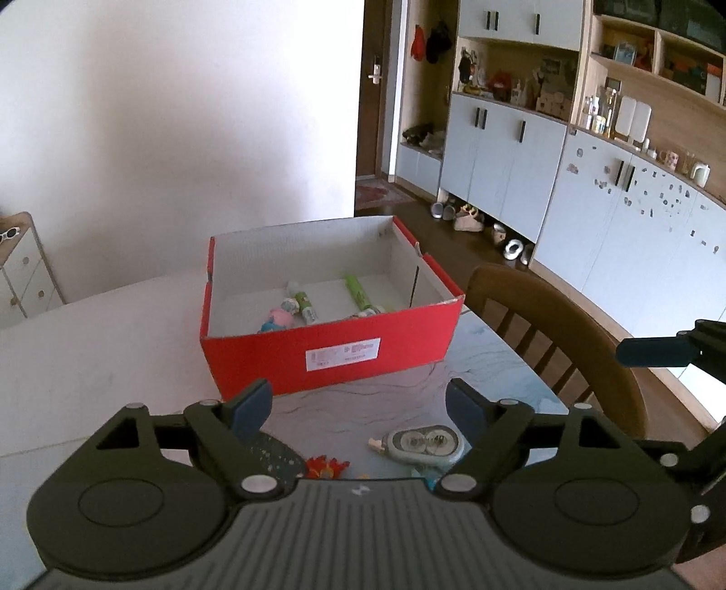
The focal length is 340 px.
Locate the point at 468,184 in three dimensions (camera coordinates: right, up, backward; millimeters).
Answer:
(799, 864, -2303)

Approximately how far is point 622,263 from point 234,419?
1974 millimetres

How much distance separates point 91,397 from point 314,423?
0.309 m

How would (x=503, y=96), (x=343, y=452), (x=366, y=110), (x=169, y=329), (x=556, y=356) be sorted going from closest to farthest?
(x=343, y=452) → (x=169, y=329) → (x=556, y=356) → (x=503, y=96) → (x=366, y=110)

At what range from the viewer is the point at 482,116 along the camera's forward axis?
1.951 metres

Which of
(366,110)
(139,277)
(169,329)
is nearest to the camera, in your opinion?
(169,329)

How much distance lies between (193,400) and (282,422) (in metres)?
0.113

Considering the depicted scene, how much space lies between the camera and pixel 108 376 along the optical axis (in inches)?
14.39

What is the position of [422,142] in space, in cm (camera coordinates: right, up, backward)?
(54.0, 136.6, -263.6)

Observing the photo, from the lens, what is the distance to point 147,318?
1.511 feet

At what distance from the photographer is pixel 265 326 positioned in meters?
0.422

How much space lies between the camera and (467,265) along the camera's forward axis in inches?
80.65

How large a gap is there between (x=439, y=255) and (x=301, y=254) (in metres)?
1.744

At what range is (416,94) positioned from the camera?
2594 mm

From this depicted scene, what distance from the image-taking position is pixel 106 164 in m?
0.820

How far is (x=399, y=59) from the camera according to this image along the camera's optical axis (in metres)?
2.326

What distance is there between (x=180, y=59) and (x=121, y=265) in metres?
0.768

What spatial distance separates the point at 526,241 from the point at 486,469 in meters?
2.320

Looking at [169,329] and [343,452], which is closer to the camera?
[343,452]

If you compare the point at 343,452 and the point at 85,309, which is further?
the point at 85,309

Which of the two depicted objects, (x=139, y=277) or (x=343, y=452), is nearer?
(x=343, y=452)

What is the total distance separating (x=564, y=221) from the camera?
1691mm

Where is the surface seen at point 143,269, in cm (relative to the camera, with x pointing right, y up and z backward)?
(-82.6, 12.7, -110.6)
